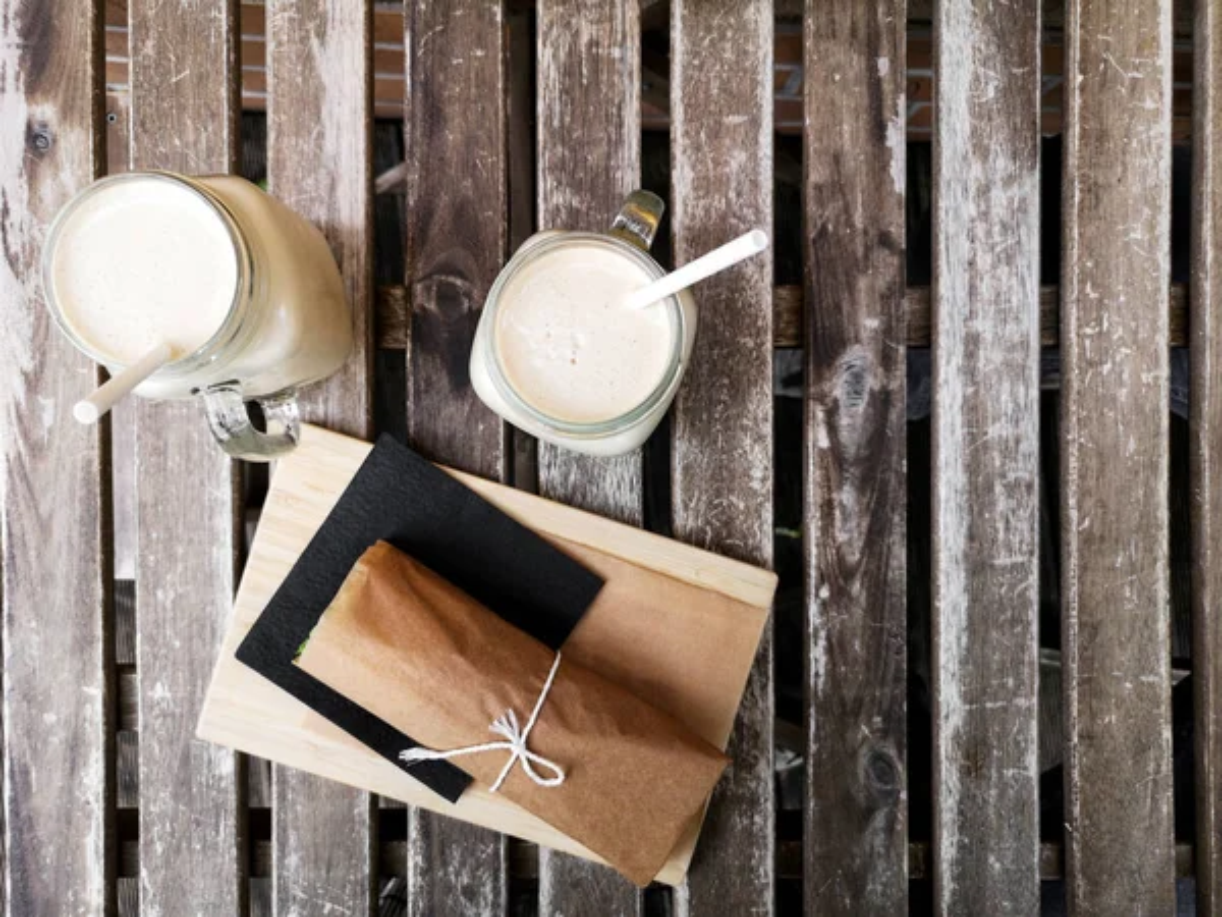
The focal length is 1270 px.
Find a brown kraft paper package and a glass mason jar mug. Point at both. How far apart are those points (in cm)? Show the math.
Brown kraft paper package: pixel (493, 677), depth ≈ 54.4 cm
Glass mason jar mug: pixel (202, 294), depth ≈ 48.8 cm
Difference in the image plane ≈ 18.9 cm
Depth difference = 54.4 - 48.8 = 5.6 cm
Total distance = sqrt(difference in the image plane^2 + depth difference^2) = sqrt(18.9^2 + 5.6^2) = 19.7 cm
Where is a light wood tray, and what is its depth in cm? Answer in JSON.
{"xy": [365, 769], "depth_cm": 58.5}
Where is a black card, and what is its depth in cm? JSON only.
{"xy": [432, 543], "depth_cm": 58.3}
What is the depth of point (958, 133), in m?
0.587
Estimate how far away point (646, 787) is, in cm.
54.7
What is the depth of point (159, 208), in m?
0.491
